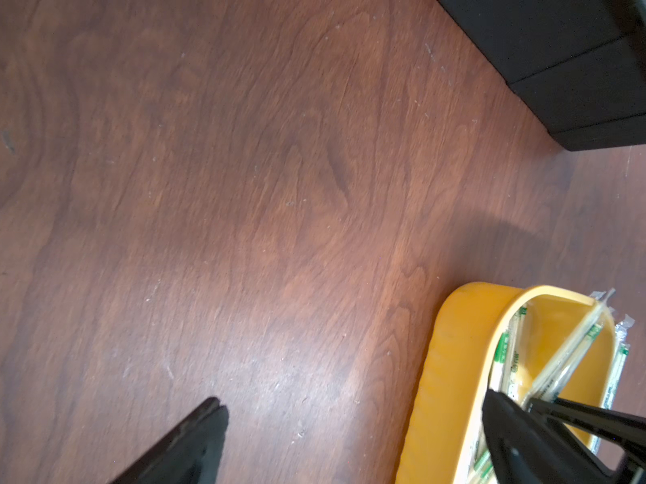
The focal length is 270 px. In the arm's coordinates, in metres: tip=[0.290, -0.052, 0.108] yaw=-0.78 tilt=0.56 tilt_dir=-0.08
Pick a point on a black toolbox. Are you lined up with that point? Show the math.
Black toolbox: pixel (626, 73)
Going straight down, the gripper lands at: (297, 310)
Error right in the picture ~ 0.196 m
Error up in the picture ~ 0.143 m
Picture right, in the arm's axes = (cos(yaw), sin(yaw)) = (cos(-0.78), sin(-0.78)) = (0.711, -0.703)
Picture up, in the arm's axes = (-sin(yaw), cos(yaw)) = (0.703, 0.711)
Move = error right * picture right + error up * picture up = 0.196 * (0.711, -0.703) + 0.143 * (0.703, 0.711) = (0.240, -0.036) m
New position = tip + move = (0.290, -0.052) + (0.240, -0.036) = (0.530, -0.088) m
Distance to move = sqrt(0.240**2 + (-0.036)**2) = 0.243 m
Lined up (within 0.02 m)? 0.243 >= 0.02, so no
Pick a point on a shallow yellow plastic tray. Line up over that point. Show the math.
Shallow yellow plastic tray: pixel (478, 309)
Going straight down, the gripper lands at: (297, 310)
Error right in the picture ~ 0.128 m
Error up in the picture ~ -0.008 m
Picture right, in the arm's axes = (cos(yaw), sin(yaw)) = (cos(-0.78), sin(-0.78)) = (0.711, -0.703)
Picture up, in the arm's axes = (-sin(yaw), cos(yaw)) = (0.703, 0.711)
Move = error right * picture right + error up * picture up = 0.128 * (0.711, -0.703) + (-0.008) * (0.703, 0.711) = (0.085, -0.096) m
New position = tip + move = (0.290, -0.052) + (0.085, -0.096) = (0.375, -0.148) m
Distance to move = sqrt(0.085**2 + (-0.096)**2) = 0.128 m
Lined up before moving (within 0.02 m)? 0.128 >= 0.02, so no
